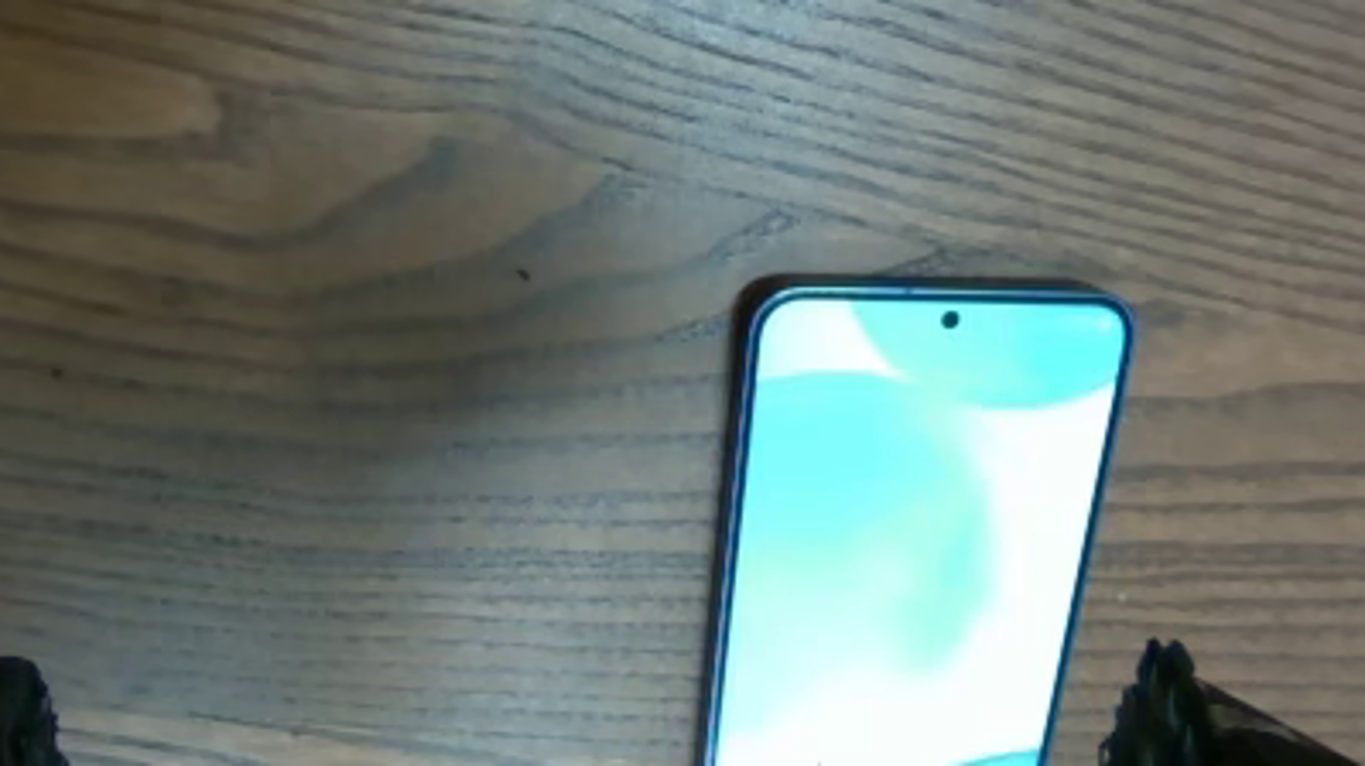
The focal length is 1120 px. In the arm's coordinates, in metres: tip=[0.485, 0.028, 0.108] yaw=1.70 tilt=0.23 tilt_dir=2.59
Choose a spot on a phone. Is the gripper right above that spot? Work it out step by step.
Phone: at (928, 391)
Spot straight below the gripper: (505, 348)
Error right in the picture ≈ 0.078 m
Error up in the picture ≈ -0.008 m
Picture right, in the arm's axes = (cos(yaw), sin(yaw)) = (cos(1.70), sin(1.70)) = (-0.129, 0.992)
Picture up, in the arm's axes = (-sin(yaw), cos(yaw)) = (-0.992, -0.129)
Move = error right × picture right + error up × picture up = 0.078 × (-0.129, 0.992) + (-0.008) × (-0.992, -0.129) = (-0.002, 0.078) m
Target = tip + move = (0.485, 0.028) + (-0.002, 0.078) = (0.483, 0.106) m
Distance to move = √((-0.002)² + 0.078²) = 0.078 m
Lined up (within 0.02 m)? 0.078 ≥ 0.02, so no
